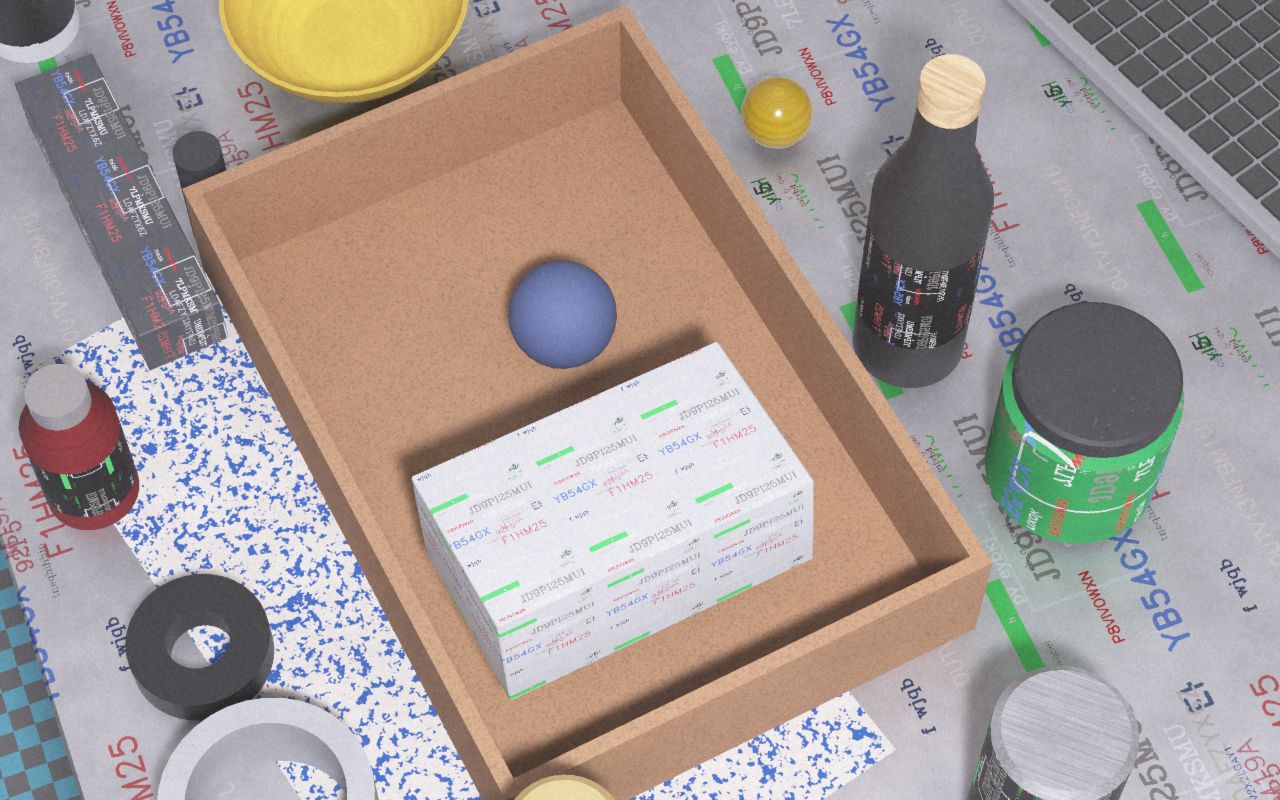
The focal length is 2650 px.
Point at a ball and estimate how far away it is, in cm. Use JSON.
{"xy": [777, 112], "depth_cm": 144.9}
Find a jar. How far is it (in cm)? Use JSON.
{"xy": [1084, 422], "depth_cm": 127.5}
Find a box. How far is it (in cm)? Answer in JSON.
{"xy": [615, 518], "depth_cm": 122.7}
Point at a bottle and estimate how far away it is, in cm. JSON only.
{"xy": [926, 235], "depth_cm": 128.1}
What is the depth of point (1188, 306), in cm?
143.0
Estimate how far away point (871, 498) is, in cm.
136.7
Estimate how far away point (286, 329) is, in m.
1.418
